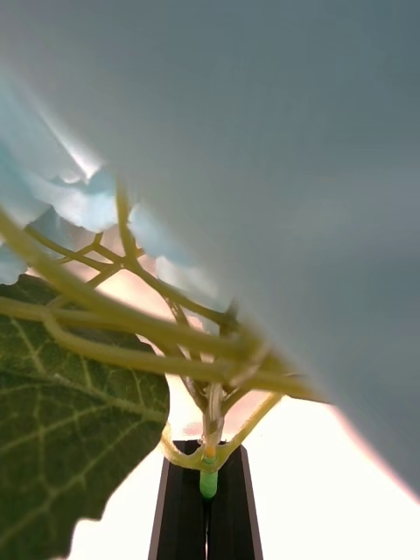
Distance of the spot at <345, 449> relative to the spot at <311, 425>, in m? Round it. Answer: 0.02 m
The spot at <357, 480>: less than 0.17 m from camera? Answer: yes
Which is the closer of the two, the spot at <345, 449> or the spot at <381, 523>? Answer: the spot at <345, 449>
